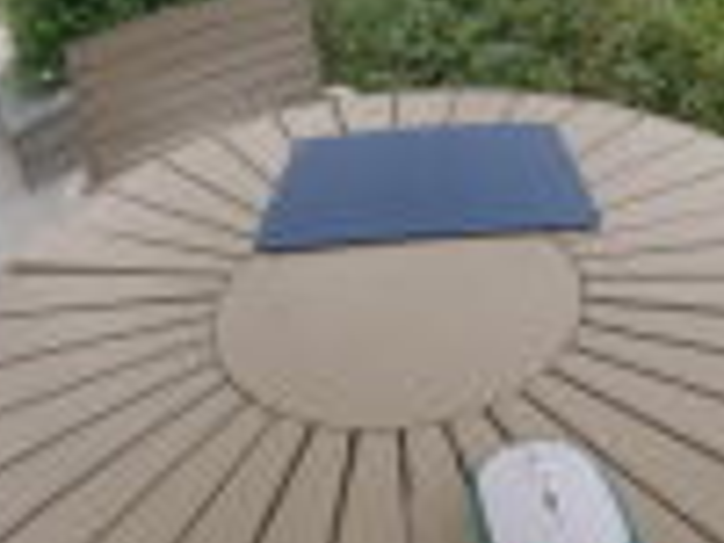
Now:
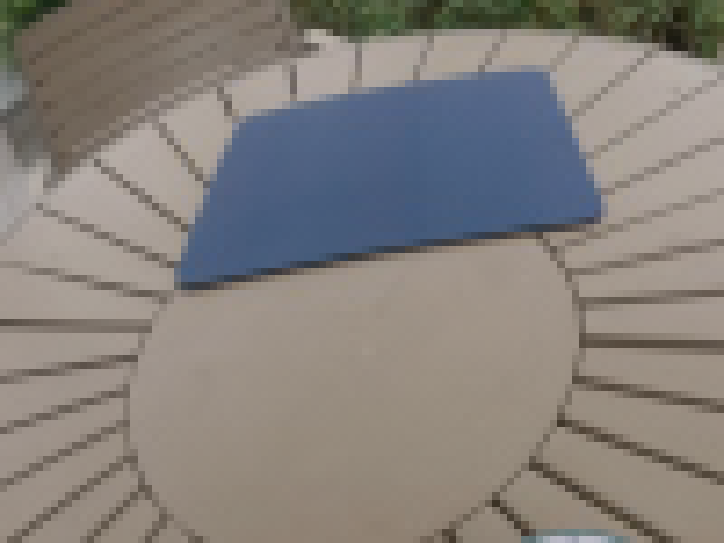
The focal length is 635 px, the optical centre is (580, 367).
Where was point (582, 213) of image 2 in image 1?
[587, 221]
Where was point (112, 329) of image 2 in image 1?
[193, 276]
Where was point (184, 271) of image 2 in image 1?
[263, 238]
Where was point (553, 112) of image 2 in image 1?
[562, 152]
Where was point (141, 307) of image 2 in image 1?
[221, 263]
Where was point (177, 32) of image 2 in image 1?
[215, 69]
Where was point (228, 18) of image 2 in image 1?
[262, 63]
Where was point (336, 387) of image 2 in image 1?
[397, 320]
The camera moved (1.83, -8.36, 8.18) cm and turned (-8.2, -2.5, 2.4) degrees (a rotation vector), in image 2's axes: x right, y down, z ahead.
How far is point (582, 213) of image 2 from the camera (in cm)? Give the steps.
In image 1: (587, 221)
Lens distortion: small
With the camera's turn undone = (587, 221) rotated by (8.2, 2.5, -2.4) degrees = (607, 120)
Parallax in y = 120 − 213 = -93 px
Pixels from centre = 120 − 367 = -247 px
Depth = (focal length × move down − pixels from centre × move ahead) / parallax = (635 × (-8.36) − (-247) × 8.18) / (-93) = (-5308.6 − (-2020.46)) / (-93) = -3288.14 / (-93) = 35.4 cm
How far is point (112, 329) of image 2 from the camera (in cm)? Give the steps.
In image 1: (193, 276)
Lens distortion: too large to triangulate
Depth by eye ≈ 29.4 cm
